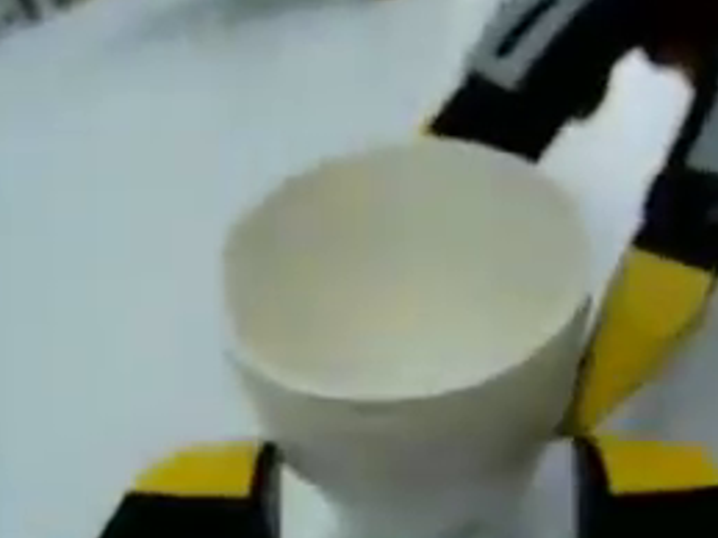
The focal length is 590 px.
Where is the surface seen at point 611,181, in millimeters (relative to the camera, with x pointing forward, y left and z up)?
(309, -142, 47)

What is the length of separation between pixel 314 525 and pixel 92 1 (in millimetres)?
1192

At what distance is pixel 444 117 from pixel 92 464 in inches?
7.46

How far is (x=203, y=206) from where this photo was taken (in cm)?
35.1

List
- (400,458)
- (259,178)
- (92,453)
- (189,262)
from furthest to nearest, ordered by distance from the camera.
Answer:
(259,178) → (189,262) → (92,453) → (400,458)

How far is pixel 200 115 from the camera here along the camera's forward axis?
1.529ft

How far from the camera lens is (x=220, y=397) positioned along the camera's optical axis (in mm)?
236

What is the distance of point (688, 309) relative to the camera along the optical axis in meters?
0.118

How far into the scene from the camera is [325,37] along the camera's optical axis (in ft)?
1.897

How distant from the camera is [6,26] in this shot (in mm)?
2287

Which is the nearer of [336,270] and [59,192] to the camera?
[336,270]

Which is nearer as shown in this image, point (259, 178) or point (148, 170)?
point (259, 178)

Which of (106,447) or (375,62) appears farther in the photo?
(375,62)

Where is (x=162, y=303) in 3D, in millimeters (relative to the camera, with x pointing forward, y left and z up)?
(288, 99, -19)

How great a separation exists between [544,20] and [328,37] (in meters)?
0.464

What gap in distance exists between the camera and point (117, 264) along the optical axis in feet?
1.047

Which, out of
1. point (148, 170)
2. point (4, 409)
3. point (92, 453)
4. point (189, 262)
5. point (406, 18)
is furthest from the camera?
point (406, 18)

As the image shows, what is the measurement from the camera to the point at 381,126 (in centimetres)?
40.0

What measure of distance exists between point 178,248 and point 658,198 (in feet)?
0.852

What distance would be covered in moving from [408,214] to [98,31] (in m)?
0.869

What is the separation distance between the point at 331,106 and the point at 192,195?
0.446 ft

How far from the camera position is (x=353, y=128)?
40.3 centimetres

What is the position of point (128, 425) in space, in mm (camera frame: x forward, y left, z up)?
(230, 96, -67)
